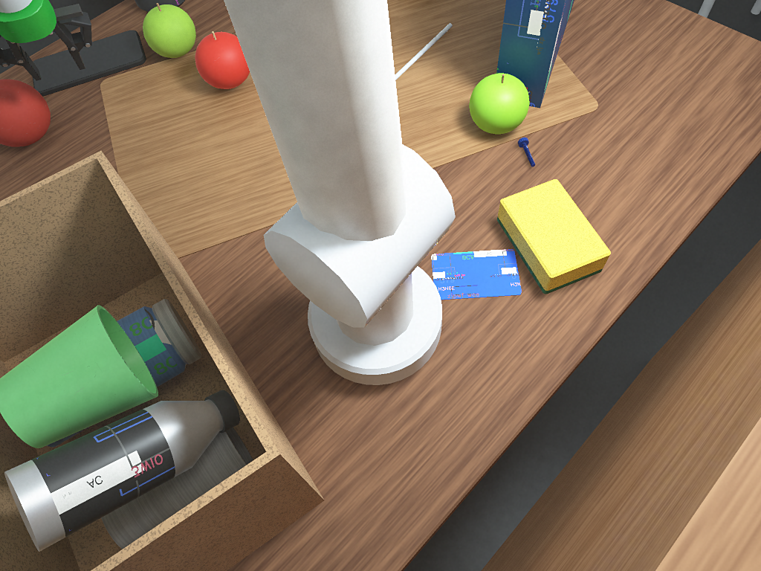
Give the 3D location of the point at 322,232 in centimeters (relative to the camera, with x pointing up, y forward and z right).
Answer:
(3.4, 36.7, -3.7)

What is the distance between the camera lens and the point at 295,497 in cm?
42.4

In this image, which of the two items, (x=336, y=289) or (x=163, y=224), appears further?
(x=163, y=224)

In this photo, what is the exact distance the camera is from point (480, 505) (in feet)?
4.071

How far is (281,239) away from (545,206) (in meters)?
0.306

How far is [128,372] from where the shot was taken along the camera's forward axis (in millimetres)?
400

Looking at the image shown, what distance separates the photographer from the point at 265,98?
28.6cm

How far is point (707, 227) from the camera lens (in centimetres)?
154.3

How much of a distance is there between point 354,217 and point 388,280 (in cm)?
5.9

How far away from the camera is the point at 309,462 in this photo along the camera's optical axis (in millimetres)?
502

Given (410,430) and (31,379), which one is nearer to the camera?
(31,379)

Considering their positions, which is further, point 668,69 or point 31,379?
point 668,69

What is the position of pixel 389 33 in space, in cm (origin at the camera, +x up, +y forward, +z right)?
(12.4, 28.2, 0.4)

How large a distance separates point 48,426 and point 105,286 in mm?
206

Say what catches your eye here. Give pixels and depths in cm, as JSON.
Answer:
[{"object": "bottle", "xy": [115, 465], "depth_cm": 36.8}, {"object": "cup", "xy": [75, 381], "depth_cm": 39.3}]

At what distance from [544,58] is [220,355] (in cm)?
48.1

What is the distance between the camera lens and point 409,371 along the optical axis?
1.704 ft

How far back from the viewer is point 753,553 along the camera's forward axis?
0.513ft
